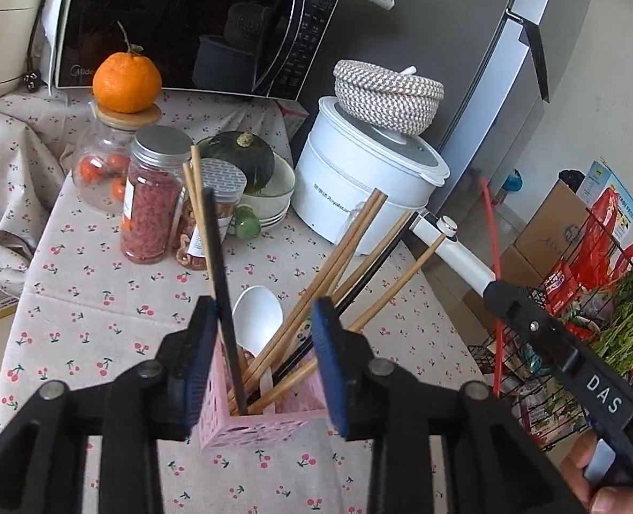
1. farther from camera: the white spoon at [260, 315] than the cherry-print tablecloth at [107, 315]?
Nope
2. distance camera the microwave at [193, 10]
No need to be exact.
The depth of the microwave at [193, 10] is 34 centimeters.
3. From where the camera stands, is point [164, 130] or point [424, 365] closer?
Between point [164, 130] and point [424, 365], the one closer to the camera is point [164, 130].
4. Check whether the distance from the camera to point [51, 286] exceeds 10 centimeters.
Yep
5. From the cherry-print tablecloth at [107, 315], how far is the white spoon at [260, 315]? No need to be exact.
The distance separating the cherry-print tablecloth at [107, 315] and the white spoon at [260, 315] is roughly 18 centimeters.
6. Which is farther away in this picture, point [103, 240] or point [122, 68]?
Comparing point [122, 68] and point [103, 240], the more distant object is point [103, 240].
